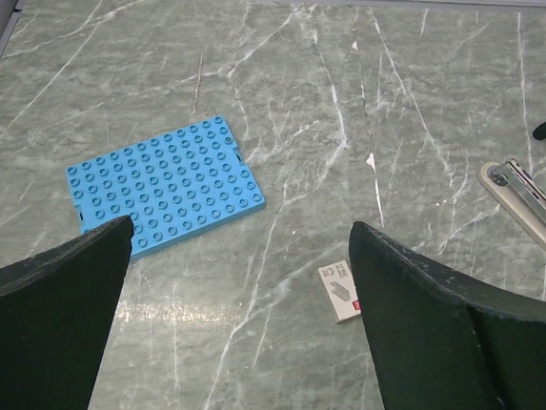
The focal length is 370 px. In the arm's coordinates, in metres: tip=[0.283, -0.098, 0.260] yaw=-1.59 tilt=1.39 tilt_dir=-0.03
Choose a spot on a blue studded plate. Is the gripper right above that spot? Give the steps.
Blue studded plate: at (183, 181)
Going straight down, the gripper lands at: (233, 324)
Offset right in the picture ≈ -0.062 m
Offset up in the picture ≈ 0.146 m
Picture right, in the arm's axes = (cos(yaw), sin(yaw)) = (cos(-1.59), sin(-1.59)) = (-0.019, -1.000)
Picture up, in the arm's axes = (-sin(yaw), cos(yaw)) = (1.000, -0.019)
Move = offset right × picture right + offset up × picture up = -0.062 × (-0.019, -1.000) + 0.146 × (1.000, -0.019) = (0.147, 0.059) m
New position = tip + move = (0.283, -0.098) + (0.147, 0.059) = (0.430, -0.039) m
Length of the move = √(0.147² + 0.059²) = 0.158 m
Lined up (within 0.02 m)? 0.158 ≥ 0.02, so no
